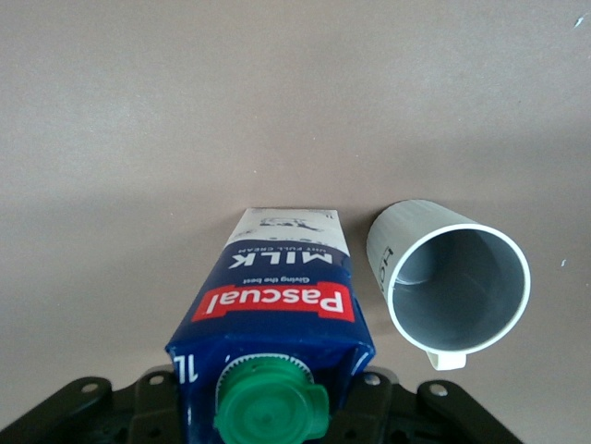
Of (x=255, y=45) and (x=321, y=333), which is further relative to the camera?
(x=255, y=45)

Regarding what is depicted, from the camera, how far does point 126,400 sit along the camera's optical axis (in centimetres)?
11.1

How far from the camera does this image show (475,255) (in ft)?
0.864

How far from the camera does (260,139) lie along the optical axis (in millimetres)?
281

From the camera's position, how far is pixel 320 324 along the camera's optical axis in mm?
114

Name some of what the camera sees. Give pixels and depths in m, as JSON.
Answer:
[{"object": "green cap", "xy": [270, 411], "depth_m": 0.102}, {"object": "cup", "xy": [454, 284], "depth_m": 0.279}]

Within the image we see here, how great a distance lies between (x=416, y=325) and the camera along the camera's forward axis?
0.240 m

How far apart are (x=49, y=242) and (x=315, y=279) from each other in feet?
0.904

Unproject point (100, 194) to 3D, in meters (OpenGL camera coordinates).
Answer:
(-0.164, 0.026, -0.295)

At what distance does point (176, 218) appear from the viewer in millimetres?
299

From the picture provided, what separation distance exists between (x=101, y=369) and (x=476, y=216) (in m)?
0.365

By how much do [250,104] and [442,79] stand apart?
14.6 centimetres

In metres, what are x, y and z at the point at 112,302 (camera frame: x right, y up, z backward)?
(-0.167, -0.068, -0.319)

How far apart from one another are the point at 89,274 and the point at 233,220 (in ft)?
0.456

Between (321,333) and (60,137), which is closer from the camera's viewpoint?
(321,333)

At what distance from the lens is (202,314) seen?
0.122 meters

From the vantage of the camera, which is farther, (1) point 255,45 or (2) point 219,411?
(1) point 255,45

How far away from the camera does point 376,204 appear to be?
29.2 centimetres
